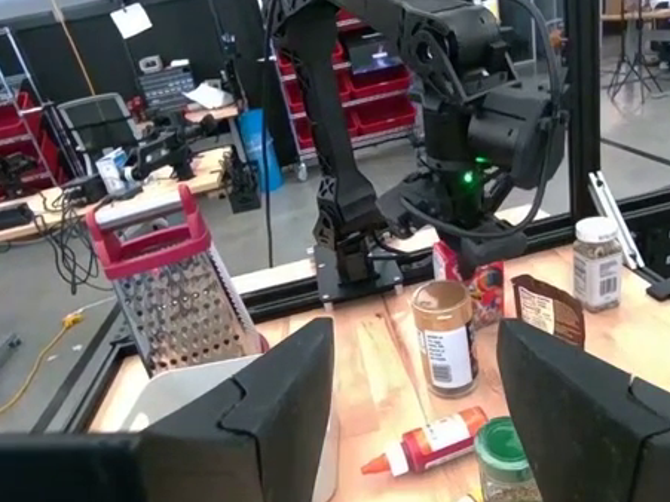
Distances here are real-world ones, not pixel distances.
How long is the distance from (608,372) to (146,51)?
4.36 meters

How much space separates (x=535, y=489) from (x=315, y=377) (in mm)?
267

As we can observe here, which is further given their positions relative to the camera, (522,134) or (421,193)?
(421,193)

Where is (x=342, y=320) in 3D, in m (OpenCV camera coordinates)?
(0.012, 0.098, 0.682)

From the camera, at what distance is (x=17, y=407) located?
227.5 cm

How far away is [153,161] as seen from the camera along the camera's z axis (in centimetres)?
194.1

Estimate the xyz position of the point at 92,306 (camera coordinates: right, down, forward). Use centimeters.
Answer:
(-146.6, 34.1, 304.1)

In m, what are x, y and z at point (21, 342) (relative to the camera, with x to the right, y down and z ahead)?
(-1.758, 0.517, 2.836)

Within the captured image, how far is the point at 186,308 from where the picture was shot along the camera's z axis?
0.57 metres

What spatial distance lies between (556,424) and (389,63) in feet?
13.80

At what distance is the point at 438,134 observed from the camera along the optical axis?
44.1 cm

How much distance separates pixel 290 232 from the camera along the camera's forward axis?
3195 mm

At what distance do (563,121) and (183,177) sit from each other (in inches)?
73.39

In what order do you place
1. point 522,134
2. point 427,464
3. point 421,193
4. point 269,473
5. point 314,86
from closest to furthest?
point 269,473 → point 522,134 → point 427,464 → point 421,193 → point 314,86

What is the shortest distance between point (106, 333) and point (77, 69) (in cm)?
231.7

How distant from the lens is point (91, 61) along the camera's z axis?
12.672 ft

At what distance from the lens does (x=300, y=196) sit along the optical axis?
3833 mm

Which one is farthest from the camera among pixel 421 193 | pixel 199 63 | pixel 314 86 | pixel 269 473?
pixel 199 63

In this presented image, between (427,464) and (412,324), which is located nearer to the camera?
(427,464)

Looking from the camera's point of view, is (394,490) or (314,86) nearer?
(394,490)

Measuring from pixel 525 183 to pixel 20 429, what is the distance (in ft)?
7.95

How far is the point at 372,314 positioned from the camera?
0.68 meters

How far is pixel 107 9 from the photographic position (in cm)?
379.0
